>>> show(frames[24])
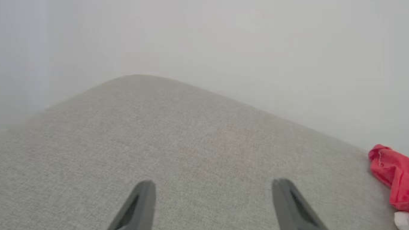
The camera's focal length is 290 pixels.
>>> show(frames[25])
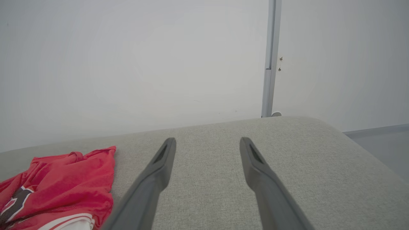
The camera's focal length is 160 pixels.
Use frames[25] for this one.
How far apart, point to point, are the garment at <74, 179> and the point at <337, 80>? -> 90.1 centimeters
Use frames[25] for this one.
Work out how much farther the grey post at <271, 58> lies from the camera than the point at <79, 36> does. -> 11.1 centimeters
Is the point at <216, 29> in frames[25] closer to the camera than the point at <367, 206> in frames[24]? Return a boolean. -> False
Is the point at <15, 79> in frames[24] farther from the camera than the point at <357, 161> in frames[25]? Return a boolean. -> True
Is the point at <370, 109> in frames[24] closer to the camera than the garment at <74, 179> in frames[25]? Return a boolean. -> False
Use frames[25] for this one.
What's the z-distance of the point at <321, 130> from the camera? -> 39.3 centimeters
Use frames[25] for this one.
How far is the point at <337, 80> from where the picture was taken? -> 64.8 centimeters
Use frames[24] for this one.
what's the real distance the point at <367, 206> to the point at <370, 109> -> 34.9 centimeters
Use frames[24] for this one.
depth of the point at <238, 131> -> 39.3 centimeters
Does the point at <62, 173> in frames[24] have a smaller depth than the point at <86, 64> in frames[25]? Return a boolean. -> True
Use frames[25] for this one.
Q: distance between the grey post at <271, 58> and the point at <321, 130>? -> 31.1 centimeters
